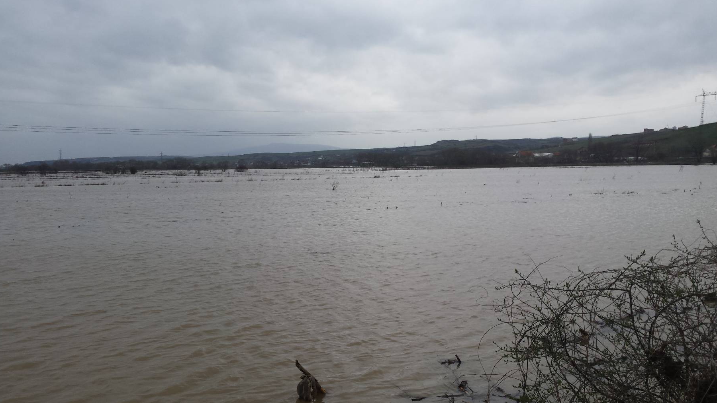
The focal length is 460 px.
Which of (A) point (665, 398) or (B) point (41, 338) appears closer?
(A) point (665, 398)

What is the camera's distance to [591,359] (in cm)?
475

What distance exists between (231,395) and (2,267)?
8.83 meters

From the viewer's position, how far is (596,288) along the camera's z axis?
3550 mm

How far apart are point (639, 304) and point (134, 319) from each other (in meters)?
7.40

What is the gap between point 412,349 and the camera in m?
5.85

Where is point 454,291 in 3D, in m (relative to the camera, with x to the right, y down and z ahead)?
(1.70, 1.60, 8.09)

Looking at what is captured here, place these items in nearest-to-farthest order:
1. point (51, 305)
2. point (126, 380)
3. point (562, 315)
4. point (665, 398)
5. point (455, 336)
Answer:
1. point (665, 398)
2. point (562, 315)
3. point (126, 380)
4. point (455, 336)
5. point (51, 305)

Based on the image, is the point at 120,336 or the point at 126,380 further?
the point at 120,336

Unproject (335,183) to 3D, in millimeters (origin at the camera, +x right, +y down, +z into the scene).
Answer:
(-1963, -1498, 38496)

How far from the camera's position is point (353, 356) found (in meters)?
5.72

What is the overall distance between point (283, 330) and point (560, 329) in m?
4.13

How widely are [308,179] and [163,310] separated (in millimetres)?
49822

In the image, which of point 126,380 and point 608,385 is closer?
point 608,385

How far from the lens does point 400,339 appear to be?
6193 millimetres

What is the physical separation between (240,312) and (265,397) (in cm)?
264

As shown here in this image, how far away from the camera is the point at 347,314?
7.18 meters

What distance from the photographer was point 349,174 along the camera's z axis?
72.1m

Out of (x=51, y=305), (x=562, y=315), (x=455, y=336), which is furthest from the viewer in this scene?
(x=51, y=305)

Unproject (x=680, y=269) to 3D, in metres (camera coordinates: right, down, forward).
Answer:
(2.78, 0.59, 3.95)

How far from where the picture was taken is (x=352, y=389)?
4.93 metres

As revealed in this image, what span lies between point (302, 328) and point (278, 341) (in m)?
0.52

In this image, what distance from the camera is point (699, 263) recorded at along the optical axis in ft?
12.9
